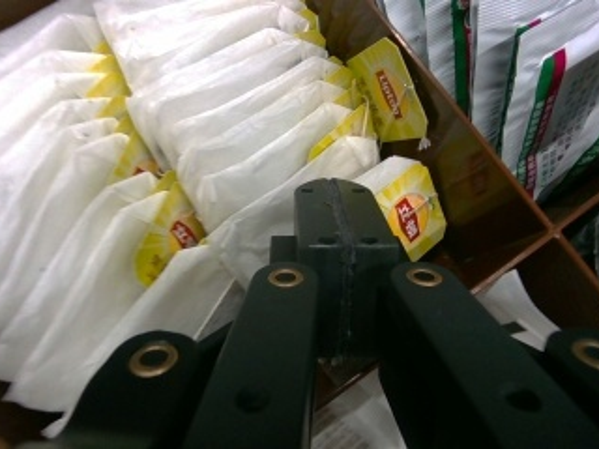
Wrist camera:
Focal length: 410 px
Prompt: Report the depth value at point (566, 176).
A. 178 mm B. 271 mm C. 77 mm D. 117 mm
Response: D.

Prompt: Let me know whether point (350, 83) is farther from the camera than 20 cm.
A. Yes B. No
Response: B.

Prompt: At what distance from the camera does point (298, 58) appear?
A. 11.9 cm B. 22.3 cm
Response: A.

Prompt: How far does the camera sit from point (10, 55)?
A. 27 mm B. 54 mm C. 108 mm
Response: C.

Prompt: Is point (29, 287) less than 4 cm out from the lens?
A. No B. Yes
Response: A.

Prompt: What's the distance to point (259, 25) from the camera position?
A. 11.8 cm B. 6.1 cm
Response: A.

